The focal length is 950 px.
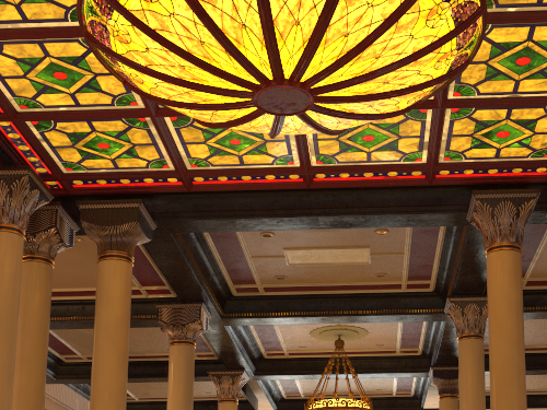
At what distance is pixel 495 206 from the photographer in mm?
9484

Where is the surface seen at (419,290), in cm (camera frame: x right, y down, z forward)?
(207, 119, 1339)

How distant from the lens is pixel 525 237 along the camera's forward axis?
37.8ft

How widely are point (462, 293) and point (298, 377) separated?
18.3 ft

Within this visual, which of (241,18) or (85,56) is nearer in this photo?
(241,18)

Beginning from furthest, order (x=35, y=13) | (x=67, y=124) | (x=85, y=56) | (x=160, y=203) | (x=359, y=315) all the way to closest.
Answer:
(x=359, y=315), (x=160, y=203), (x=67, y=124), (x=85, y=56), (x=35, y=13)

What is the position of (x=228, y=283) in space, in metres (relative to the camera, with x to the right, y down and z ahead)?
(-0.61, 1.09, 13.25)

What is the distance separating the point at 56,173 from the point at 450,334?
23.1 feet

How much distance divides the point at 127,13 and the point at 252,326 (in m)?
8.91

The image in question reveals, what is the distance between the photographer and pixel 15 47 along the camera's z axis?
792cm

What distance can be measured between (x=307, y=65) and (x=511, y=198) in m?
3.39

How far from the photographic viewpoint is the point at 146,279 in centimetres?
1314

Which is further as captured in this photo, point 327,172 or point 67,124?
point 327,172

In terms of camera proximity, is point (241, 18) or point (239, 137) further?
point (239, 137)

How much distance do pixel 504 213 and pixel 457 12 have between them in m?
3.04

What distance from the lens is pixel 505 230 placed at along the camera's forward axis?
9.45m

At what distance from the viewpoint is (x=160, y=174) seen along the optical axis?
993 cm

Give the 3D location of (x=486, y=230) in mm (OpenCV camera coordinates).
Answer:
(2129, 244, 9543)

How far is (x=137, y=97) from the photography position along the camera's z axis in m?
8.59

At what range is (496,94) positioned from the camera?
8.39 m

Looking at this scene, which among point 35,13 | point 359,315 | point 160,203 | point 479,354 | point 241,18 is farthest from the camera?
point 359,315

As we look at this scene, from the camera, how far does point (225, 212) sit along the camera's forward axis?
33.8 feet

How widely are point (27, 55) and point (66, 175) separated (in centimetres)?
219
